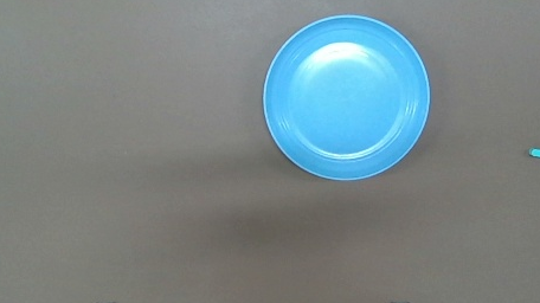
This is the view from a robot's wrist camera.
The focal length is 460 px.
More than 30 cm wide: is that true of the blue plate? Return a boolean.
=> False
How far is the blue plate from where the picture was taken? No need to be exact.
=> 56 cm.
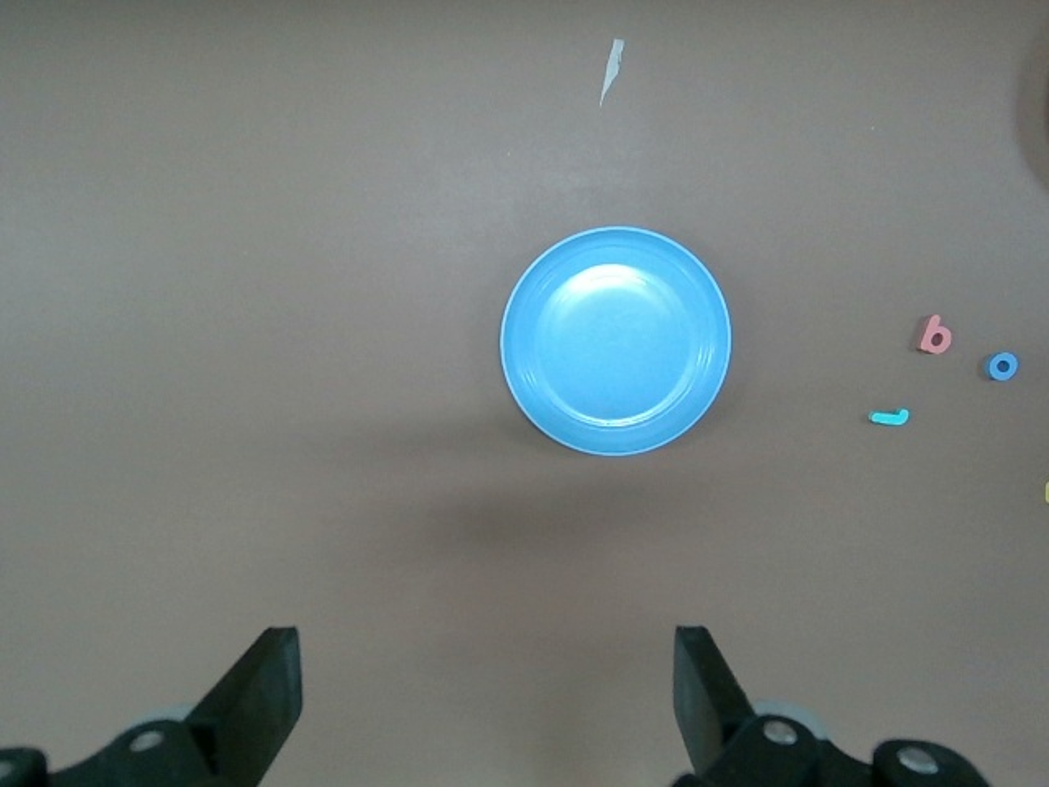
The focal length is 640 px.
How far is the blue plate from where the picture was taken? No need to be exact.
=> 56 cm.
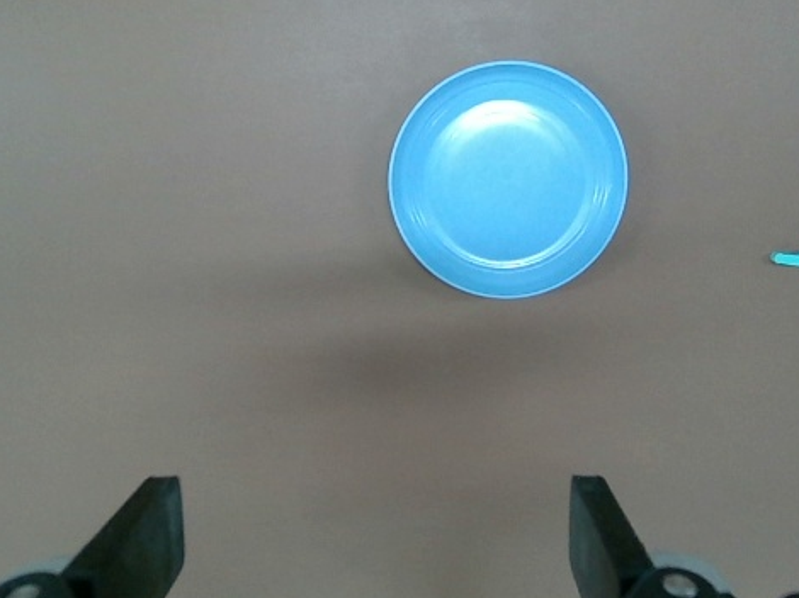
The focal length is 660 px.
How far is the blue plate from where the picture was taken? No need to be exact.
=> 56 cm.
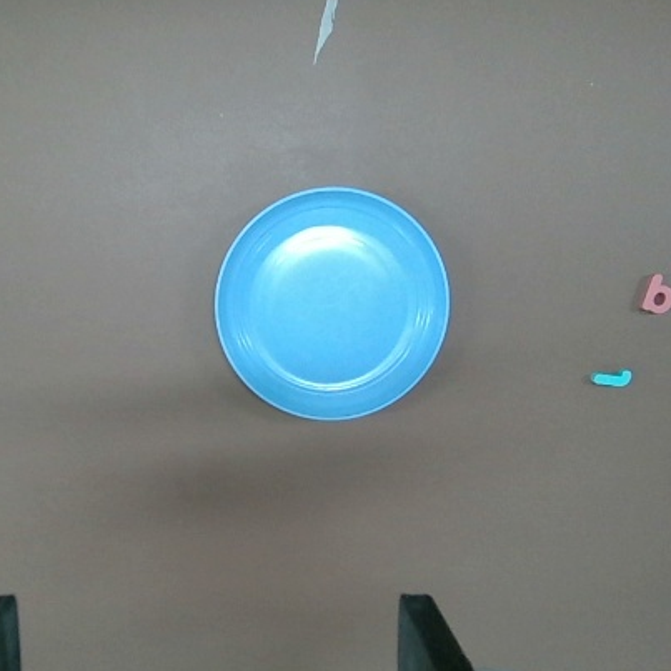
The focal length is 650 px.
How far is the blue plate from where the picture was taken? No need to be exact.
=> 56 cm.
